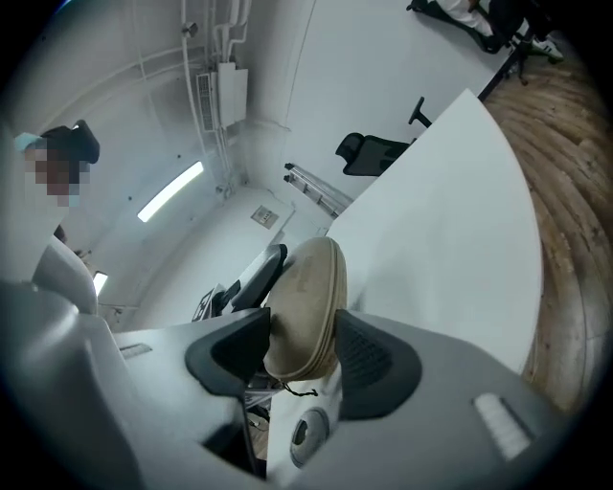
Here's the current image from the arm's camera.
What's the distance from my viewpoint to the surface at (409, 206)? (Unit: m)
0.18 m
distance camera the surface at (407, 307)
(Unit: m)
0.11 m
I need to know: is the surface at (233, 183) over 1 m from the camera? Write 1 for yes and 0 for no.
1
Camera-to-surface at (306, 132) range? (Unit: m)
1.85 m
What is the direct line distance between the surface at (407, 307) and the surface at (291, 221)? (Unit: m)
3.18 m
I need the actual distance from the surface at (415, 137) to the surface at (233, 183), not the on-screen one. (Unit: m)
3.34 m
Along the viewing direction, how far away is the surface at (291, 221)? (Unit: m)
3.23 m
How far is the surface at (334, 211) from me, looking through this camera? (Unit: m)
2.64 m
